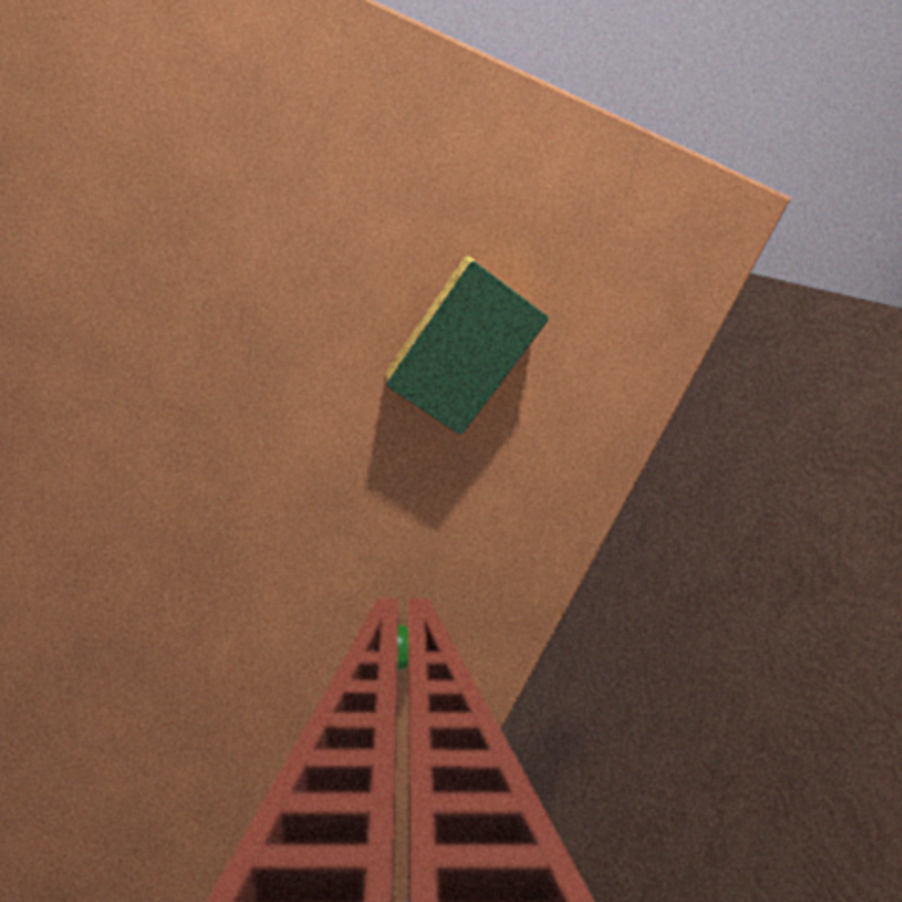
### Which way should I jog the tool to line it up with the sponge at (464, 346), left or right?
The answer is right.

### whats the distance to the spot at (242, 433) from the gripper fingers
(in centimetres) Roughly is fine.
The spot at (242, 433) is 35 cm away.

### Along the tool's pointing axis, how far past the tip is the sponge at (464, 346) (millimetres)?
293 mm in the pointing direction.

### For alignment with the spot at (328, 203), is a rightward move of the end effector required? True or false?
False

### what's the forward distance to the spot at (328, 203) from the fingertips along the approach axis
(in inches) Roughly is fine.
Approximately 13 in.

